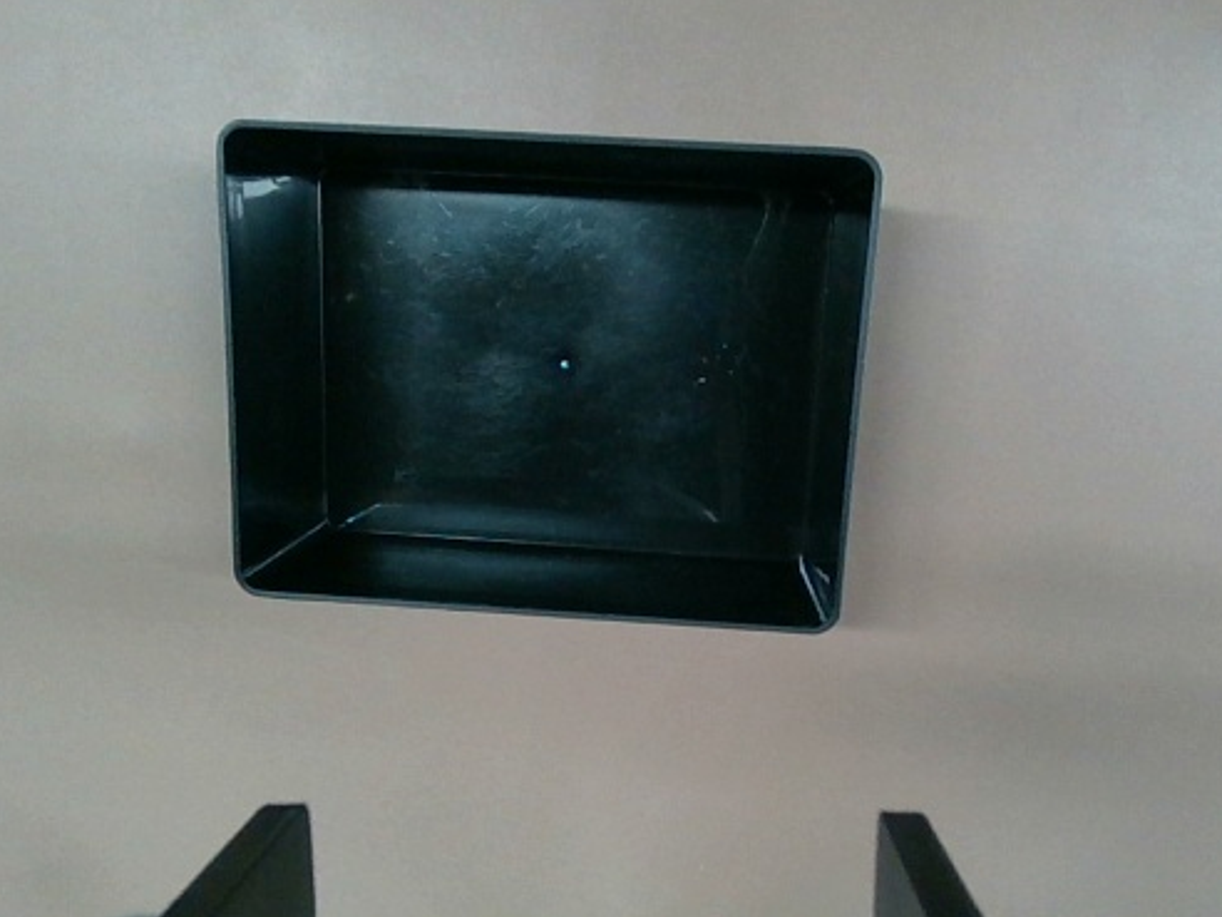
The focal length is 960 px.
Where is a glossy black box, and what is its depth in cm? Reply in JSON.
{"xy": [547, 371], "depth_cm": 57.8}
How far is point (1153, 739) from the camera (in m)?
0.601
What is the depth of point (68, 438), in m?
0.602
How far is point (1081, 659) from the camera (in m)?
0.594
